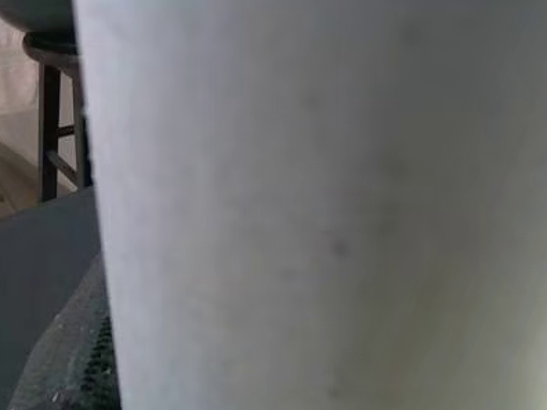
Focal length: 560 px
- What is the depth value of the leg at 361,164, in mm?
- 44 millimeters
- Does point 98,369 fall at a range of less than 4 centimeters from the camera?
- No
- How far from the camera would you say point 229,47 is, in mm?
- 41 millimeters
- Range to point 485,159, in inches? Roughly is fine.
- 2 inches
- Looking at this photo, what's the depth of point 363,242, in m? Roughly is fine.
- 0.05 meters
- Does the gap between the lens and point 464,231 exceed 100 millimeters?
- No
